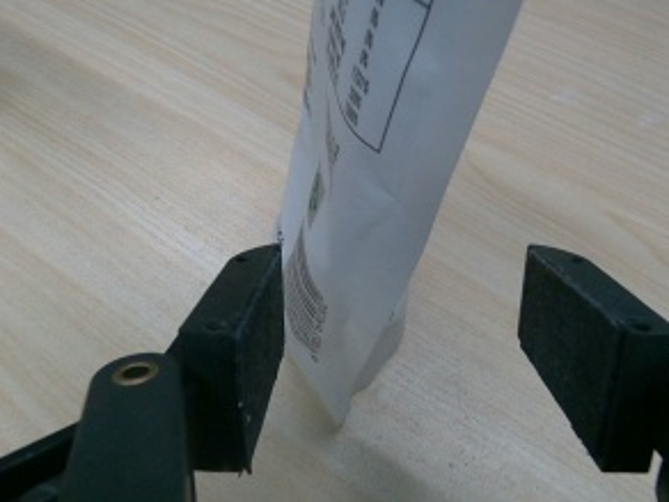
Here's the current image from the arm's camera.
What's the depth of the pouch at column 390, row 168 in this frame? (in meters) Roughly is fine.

Approx. 0.07 meters.

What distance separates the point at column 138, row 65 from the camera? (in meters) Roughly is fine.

Approx. 0.23 meters.

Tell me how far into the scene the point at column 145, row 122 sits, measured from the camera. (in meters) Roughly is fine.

Approx. 0.21 meters.

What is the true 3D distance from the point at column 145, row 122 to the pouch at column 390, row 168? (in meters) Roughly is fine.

Approx. 0.16 meters.

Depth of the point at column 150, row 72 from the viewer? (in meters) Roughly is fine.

Approx. 0.23 meters.

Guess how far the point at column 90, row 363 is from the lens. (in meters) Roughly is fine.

Approx. 0.14 meters.

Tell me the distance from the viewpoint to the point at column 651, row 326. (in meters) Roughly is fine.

Approx. 0.07 meters.

